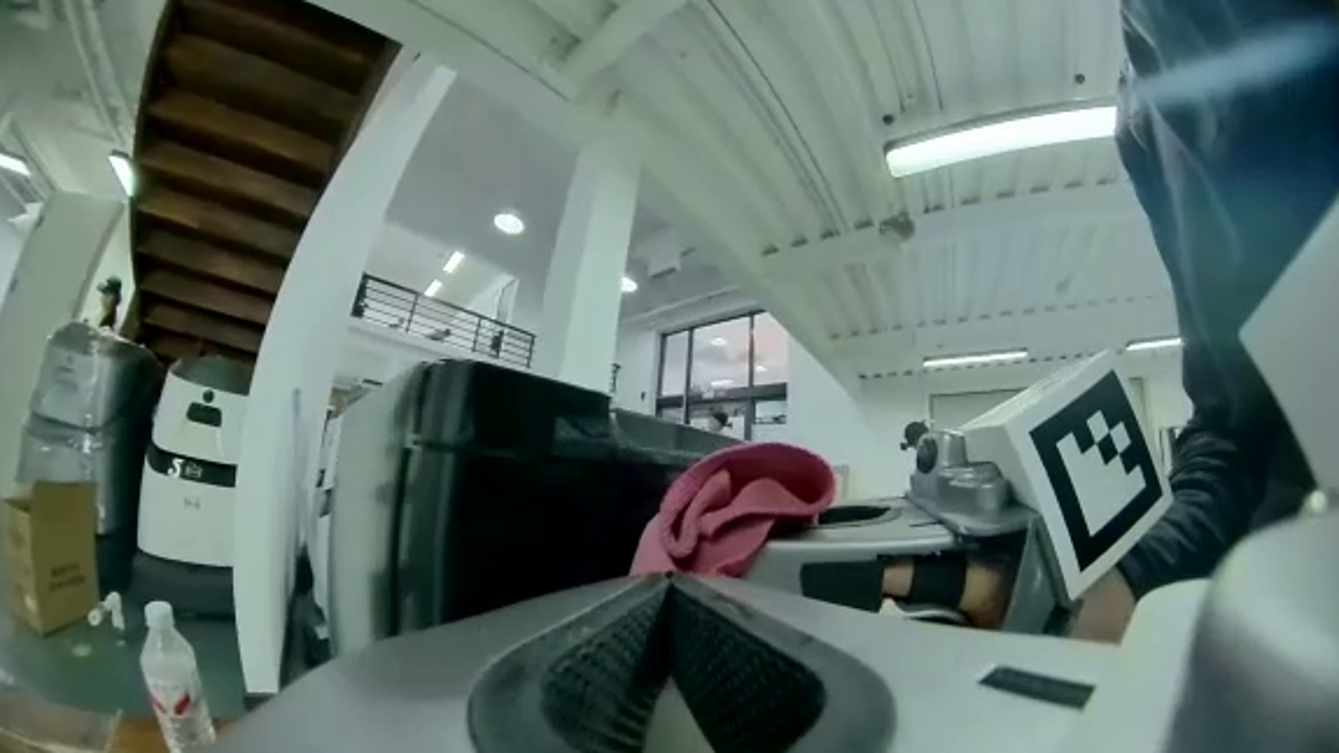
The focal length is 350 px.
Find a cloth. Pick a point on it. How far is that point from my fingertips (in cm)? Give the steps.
Where the fingertips would meet: at (686, 563), depth ≈ 11.0 cm
Cloth: at (733, 502), depth ≈ 14.4 cm
Ahead = object depth − fingertip depth = 14.4 − 11.0 = 3.4 cm
Right of the fingertips ≈ 2.2 cm
Down from the fingertips ≈ -1.1 cm
Total distance = √(ahead² + right² + down²) = √(3.4² + 2.2² + (-1.1)²) = 4.2 cm
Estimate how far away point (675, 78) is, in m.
1.324
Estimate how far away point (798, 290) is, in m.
3.130
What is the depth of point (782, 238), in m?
2.451
